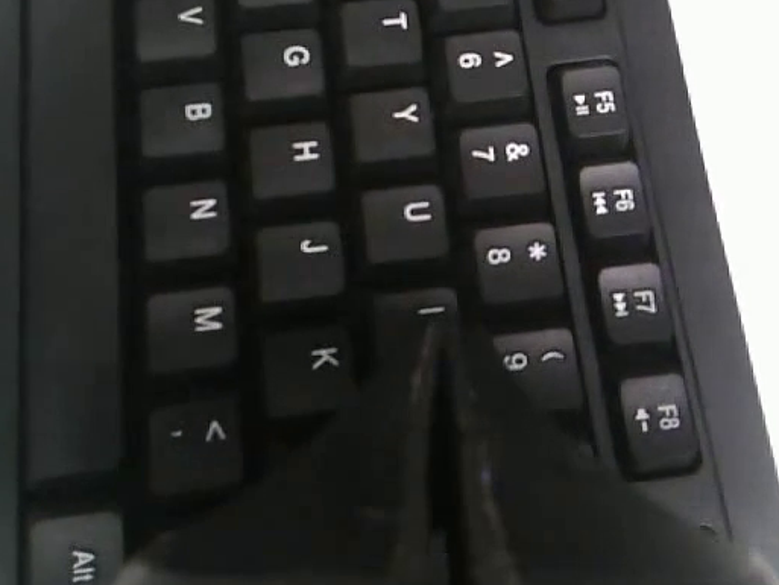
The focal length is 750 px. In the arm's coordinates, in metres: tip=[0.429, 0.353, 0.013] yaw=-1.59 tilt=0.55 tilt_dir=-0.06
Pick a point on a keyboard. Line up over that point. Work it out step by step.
Keyboard: pixel (339, 108)
Spot straight below the gripper: (439, 416)
Error right in the image ≈ -0.019 m
Error up in the image ≈ 0.054 m
Image right, in the arm's axes = (cos(yaw), sin(yaw)) = (cos(-1.59), sin(-1.59)) = (-0.019, -1.000)
Image up, in the arm's axes = (-sin(yaw), cos(yaw)) = (1.000, -0.019)
Move = error right · image right + error up · image up = -0.019 · (-0.019, -1.000) + 0.054 · (1.000, -0.019) = (0.054, 0.018) m
Goal = tip + move = (0.429, 0.353) + (0.054, 0.018) = (0.483, 0.371) m
Distance to move = √(0.054² + 0.018²) = 0.057 m
Lined up before the move (within 0.02 m)? 0.057 ≥ 0.02, so no
